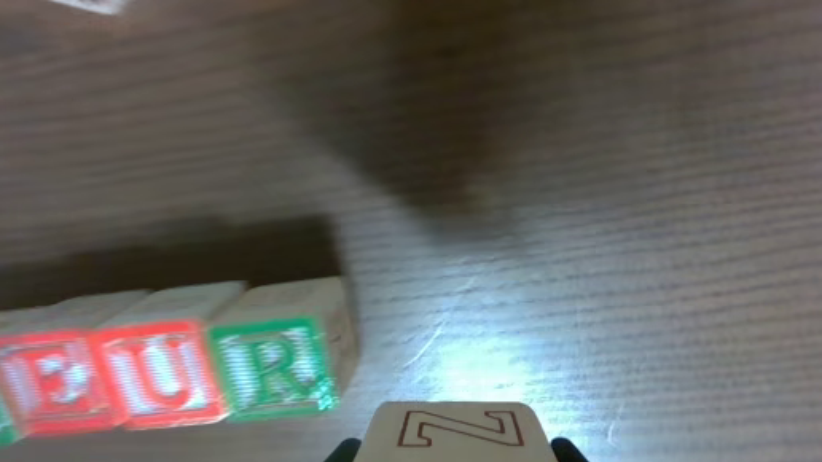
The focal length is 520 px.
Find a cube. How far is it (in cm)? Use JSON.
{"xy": [281, 333], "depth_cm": 12.9}
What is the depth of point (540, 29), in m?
0.130
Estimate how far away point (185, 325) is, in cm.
13.0
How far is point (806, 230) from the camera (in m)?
0.143
